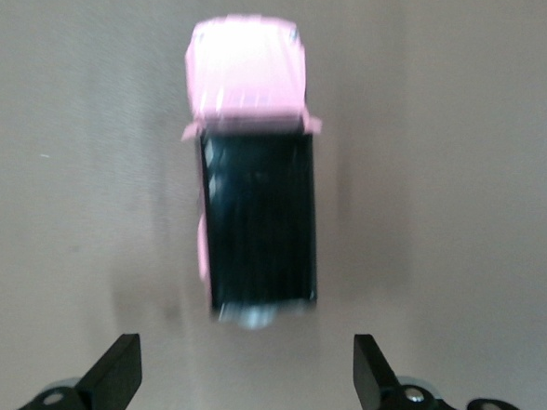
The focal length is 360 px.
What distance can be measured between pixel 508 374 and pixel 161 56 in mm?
276

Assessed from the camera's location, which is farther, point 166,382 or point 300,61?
point 166,382

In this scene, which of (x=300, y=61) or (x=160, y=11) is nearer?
(x=300, y=61)

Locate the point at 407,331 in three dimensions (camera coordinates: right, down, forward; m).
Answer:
(0.080, 0.076, 0.215)

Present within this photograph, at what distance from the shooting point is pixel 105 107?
17.7 cm

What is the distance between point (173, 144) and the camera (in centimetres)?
18.4

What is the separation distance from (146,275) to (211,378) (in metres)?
0.069

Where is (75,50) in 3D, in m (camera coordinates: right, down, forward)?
(-0.095, -0.075, 0.172)

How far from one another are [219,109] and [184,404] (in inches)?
6.53

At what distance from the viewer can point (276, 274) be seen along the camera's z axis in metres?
0.140

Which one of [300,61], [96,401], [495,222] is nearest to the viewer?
[96,401]

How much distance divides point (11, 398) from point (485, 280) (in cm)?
27.4

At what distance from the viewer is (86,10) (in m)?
0.170

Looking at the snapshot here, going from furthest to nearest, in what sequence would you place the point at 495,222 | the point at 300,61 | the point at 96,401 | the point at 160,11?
the point at 495,222 → the point at 160,11 → the point at 300,61 → the point at 96,401

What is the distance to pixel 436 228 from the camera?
0.210 m

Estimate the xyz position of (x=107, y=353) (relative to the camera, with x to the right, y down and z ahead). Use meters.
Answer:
(-0.061, 0.055, 0.131)

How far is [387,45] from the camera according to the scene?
0.627ft

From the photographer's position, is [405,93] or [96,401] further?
[405,93]

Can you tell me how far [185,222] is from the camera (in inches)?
7.52

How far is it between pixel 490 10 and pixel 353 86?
0.284 feet

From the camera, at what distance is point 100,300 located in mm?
191

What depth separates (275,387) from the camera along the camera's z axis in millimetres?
207
